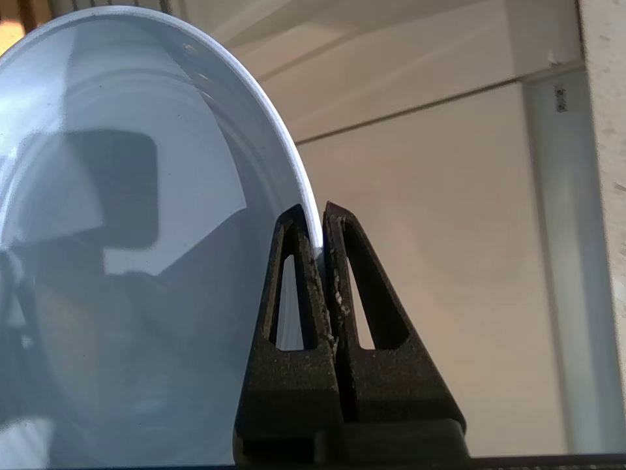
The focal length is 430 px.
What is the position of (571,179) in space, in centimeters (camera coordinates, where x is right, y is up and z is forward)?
(15.7, 3.4, 26.7)

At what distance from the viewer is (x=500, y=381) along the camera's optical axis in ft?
1.05

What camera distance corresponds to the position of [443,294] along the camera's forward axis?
13.02 inches

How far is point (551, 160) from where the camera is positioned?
270 mm

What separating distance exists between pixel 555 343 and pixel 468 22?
0.22m

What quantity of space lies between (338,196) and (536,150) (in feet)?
0.50

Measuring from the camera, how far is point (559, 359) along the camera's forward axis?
29.2 centimetres

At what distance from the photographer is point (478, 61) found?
0.920ft

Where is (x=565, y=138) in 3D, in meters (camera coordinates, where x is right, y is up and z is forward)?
(0.152, 0.058, 0.264)

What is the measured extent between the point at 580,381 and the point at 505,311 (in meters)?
0.06

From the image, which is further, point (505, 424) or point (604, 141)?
point (505, 424)

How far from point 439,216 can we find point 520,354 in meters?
0.11

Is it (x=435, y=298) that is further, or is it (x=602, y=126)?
(x=435, y=298)

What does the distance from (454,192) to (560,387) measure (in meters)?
0.15

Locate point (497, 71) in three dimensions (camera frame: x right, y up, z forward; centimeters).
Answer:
(11.6, 10.3, 27.5)

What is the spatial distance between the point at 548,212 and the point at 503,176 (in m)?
0.04

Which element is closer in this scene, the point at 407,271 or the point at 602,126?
the point at 602,126

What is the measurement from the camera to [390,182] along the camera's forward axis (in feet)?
1.10

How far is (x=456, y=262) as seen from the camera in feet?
1.05

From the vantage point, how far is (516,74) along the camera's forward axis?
0.885 feet

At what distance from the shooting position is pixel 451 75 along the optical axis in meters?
0.29
